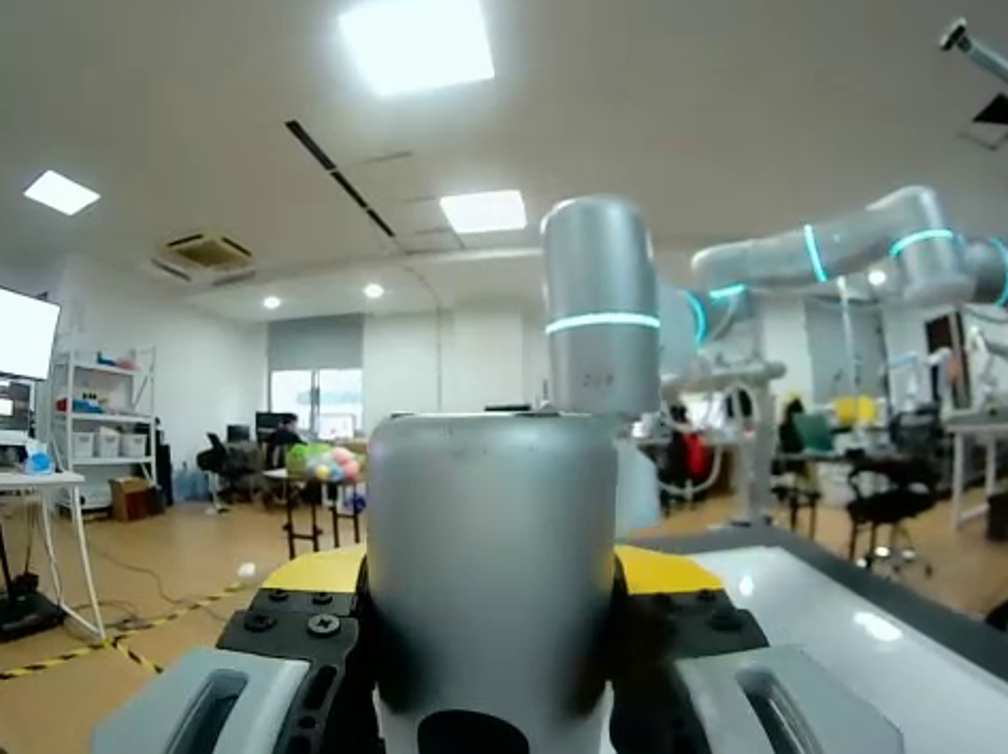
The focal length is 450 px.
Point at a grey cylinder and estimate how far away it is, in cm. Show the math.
Pixel: (597, 243)
Edges: (545, 309), (654, 304)
Apparent size = √((654 - 545)² + (309 - 304)²) = 109 px
True size ≈ 9.2 cm
Distance from the camera = focal length · true size / apparent size = 450 · 9.2 / 109 = 38.0 cm
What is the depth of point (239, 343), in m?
5.27
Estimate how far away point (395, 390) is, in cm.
503.3
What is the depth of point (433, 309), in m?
5.22
